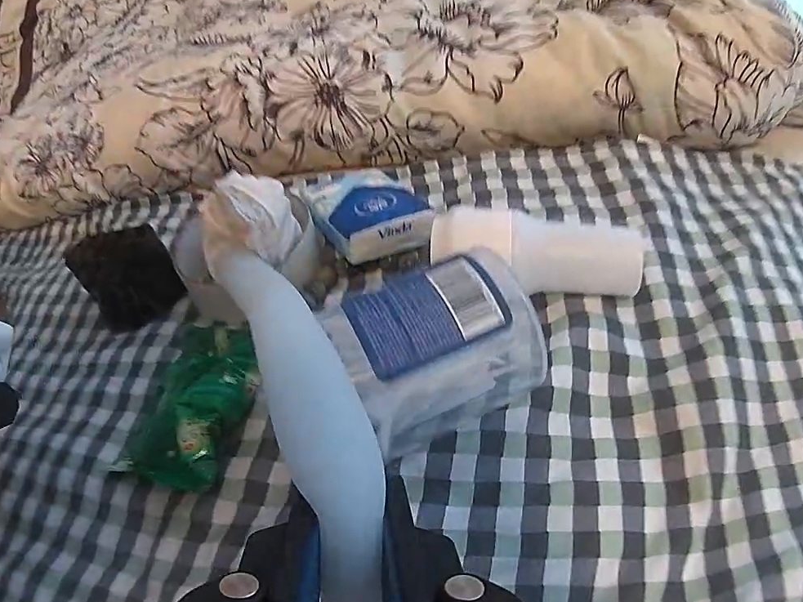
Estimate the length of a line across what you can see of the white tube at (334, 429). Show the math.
True size ≈ 2.2 cm
Opposite edges: (279, 447), (368, 419)
Size in the image = √((368 - 279)² + (447 - 419)²) = 93 px
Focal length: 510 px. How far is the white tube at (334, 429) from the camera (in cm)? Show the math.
Depth = focal length × true size / size in the image = 510 × 2.2 / 93 = 12.1 cm
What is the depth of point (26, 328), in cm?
31.5
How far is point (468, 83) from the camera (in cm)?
28.7
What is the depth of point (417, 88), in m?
0.297
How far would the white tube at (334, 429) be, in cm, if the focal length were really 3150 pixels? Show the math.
Depth = focal length × true size / size in the image = 3150 × 2.2 / 93 = 74.5 cm
